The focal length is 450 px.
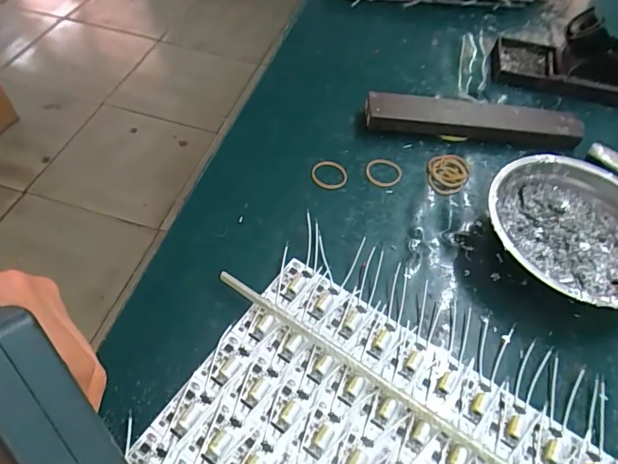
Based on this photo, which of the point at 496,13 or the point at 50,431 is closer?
the point at 50,431

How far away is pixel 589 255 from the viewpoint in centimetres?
33.4

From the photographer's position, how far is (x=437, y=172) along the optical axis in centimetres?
38.0

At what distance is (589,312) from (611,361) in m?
0.035

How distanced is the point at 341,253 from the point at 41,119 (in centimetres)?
137.2

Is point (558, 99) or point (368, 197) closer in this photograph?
point (368, 197)

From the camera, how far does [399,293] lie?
0.308 m

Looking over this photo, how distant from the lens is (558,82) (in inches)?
18.16

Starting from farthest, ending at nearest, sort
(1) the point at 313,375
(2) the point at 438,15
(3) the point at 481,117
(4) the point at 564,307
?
1. (2) the point at 438,15
2. (3) the point at 481,117
3. (4) the point at 564,307
4. (1) the point at 313,375

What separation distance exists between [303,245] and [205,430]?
13.7 cm

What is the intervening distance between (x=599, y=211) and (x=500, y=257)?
9.3 cm

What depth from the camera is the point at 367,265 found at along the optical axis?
321mm

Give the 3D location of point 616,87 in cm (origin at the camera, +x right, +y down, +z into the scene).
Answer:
(31.5, -14.8, 45.6)

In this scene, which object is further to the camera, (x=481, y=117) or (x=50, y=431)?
(x=481, y=117)

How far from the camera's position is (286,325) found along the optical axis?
286mm

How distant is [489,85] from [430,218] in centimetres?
20.2

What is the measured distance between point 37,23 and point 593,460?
6.736 ft

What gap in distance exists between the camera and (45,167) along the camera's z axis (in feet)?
4.171

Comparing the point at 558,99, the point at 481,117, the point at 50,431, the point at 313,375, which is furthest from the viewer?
the point at 558,99

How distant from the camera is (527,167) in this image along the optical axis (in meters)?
0.346

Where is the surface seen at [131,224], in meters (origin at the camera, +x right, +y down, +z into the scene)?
(-0.468, -0.019, 1.175)

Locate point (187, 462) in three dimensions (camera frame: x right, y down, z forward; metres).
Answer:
(-0.066, 0.125, 0.241)

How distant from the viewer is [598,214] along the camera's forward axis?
0.352 metres
